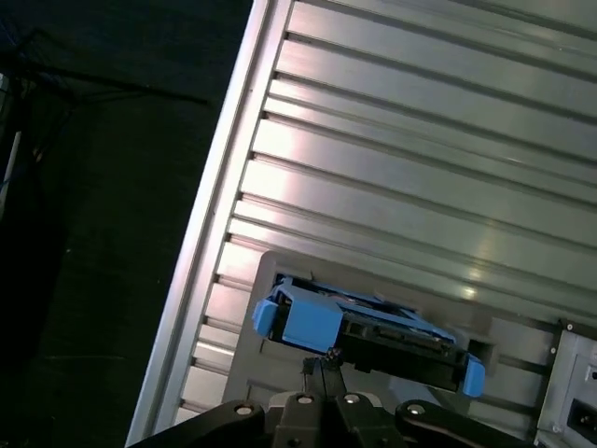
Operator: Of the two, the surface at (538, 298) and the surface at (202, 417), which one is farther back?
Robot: surface at (538, 298)
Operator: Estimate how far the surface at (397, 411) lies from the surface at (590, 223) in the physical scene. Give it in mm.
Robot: 342
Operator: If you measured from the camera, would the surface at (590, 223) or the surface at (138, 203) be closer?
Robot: surface at (590, 223)
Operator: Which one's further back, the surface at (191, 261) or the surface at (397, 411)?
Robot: surface at (191, 261)
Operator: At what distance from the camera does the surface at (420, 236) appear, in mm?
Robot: 343
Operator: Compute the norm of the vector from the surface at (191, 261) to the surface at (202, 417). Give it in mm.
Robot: 252
